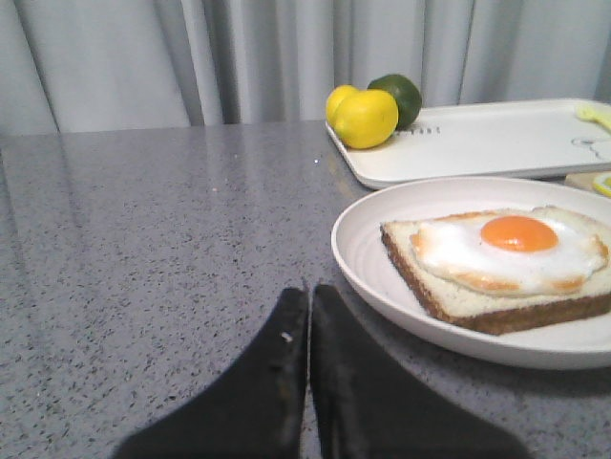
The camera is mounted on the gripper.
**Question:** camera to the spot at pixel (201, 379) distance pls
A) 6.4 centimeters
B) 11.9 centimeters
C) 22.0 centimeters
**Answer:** C)

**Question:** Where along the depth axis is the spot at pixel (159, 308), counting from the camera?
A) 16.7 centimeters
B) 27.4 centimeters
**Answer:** B)

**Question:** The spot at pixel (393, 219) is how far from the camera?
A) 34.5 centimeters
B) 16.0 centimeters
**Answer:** A)

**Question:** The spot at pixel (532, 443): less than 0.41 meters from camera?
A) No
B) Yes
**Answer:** B)

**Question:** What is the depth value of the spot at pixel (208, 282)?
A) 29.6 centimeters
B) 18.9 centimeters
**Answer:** A)

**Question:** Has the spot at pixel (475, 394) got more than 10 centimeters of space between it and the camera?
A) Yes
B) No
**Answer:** A)

